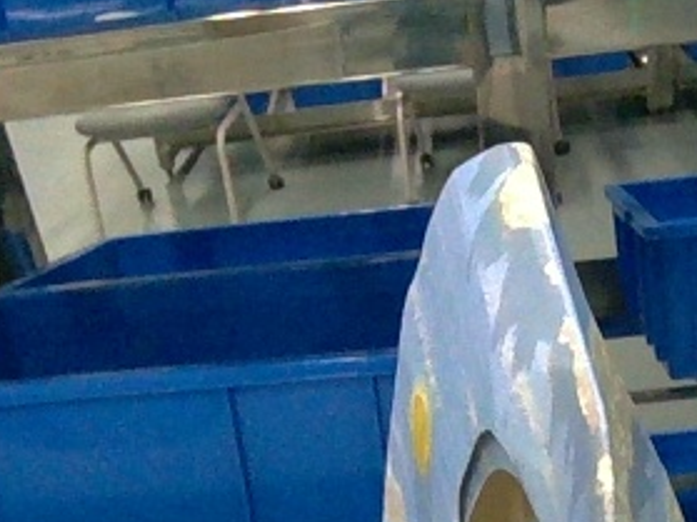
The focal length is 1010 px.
The scene depth at pixel x=460, y=8 is 53.3 centimetres.
Taking pixel x=538, y=443 as the reference, pixel x=33, y=305 is farther away by 97.0 centimetres.
Pixel x=6, y=106 and pixel x=495, y=108 sit about 28.9 centimetres from each other.
The photo places pixel x=6, y=106 at a depth of 62.3 centimetres.
